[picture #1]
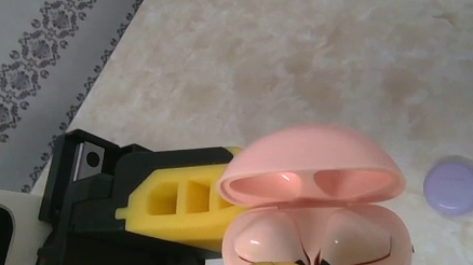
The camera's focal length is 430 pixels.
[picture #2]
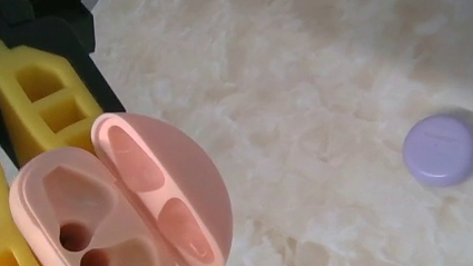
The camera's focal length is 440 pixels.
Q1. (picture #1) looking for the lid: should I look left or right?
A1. Right

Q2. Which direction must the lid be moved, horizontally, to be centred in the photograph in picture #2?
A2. Right

